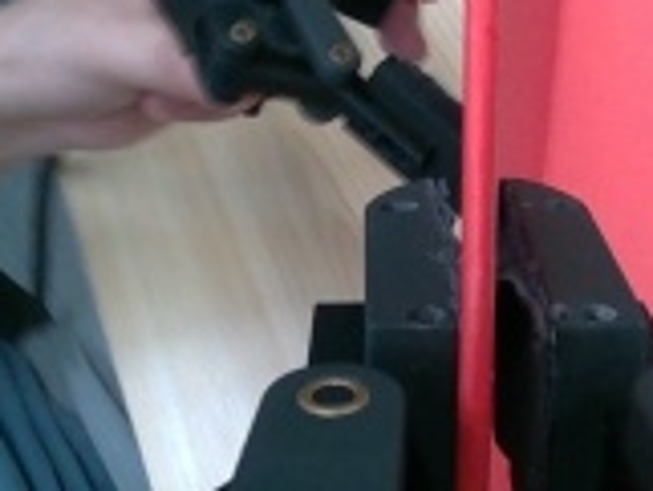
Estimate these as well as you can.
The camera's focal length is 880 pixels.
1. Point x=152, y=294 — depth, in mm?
431 mm
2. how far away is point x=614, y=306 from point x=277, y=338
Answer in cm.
32.0 cm
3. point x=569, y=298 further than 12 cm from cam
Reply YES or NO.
NO
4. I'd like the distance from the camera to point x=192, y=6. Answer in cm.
20.1 cm
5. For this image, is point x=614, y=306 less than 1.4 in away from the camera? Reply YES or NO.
NO
